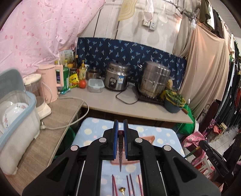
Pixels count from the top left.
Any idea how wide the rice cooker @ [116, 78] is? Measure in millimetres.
227

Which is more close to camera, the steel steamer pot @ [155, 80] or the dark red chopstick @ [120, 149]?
dark red chopstick

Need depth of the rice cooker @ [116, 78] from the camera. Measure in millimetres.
849

